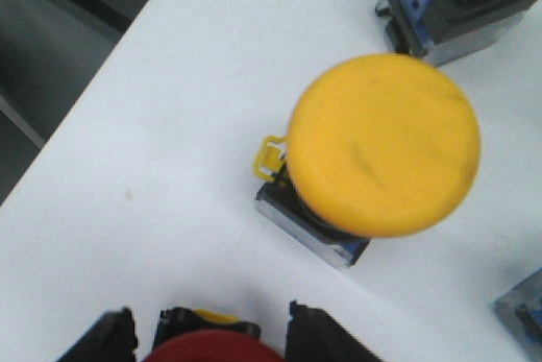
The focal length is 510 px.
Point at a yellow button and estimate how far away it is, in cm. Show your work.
Location: (383, 136)
Edge pixels: (287, 145), (478, 145)
Span in the image = 478 - 287 = 191 px
Physical span: about 3.7 cm
Distance = focal length * physical span / span in the image = 510 * 3.7 / 191 = 9.9 cm
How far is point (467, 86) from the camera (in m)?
0.18
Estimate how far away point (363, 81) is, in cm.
10.4
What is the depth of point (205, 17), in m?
0.19
